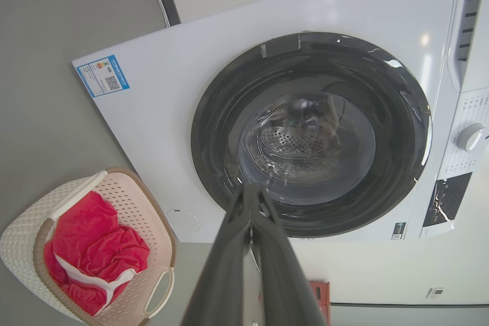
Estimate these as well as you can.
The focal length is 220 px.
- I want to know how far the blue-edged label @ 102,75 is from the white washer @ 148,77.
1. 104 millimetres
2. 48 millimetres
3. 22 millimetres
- 1
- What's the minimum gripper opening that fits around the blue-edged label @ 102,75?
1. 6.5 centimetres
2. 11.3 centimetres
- 1
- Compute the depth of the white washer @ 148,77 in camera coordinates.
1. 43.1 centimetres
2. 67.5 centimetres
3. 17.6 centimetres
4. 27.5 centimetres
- 1
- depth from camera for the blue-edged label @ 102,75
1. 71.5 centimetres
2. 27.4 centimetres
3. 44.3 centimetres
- 3
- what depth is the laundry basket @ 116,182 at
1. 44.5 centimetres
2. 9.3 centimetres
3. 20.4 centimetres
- 1
